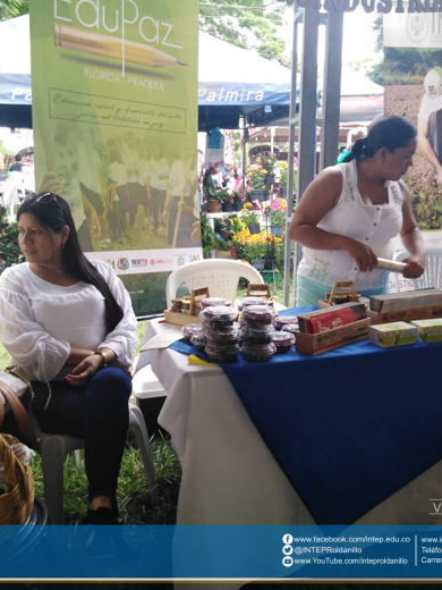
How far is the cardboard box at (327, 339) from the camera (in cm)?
159.8
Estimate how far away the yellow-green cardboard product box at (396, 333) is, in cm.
162.2
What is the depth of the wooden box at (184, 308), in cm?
194.7
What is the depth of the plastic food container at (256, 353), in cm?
149.1
